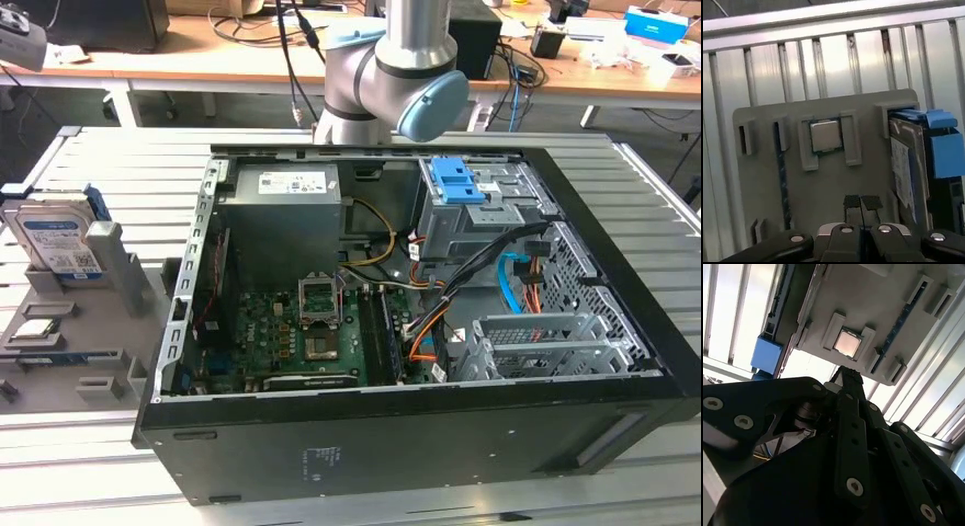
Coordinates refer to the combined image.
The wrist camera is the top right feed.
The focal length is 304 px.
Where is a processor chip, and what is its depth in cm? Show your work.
Position in the image: (823, 136)
Endpoints: (823, 121), (827, 151)
Span in pixels = sqrt((827 - 823)^2 + (151 - 121)^2) = 30 px
Actual span: about 3.3 cm
Depth = focal length * actual span / span in pixels = 304 * 3.3 / 30 = 33.4 cm
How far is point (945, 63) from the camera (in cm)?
35.2
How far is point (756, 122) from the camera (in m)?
0.336
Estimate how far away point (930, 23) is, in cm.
35.3
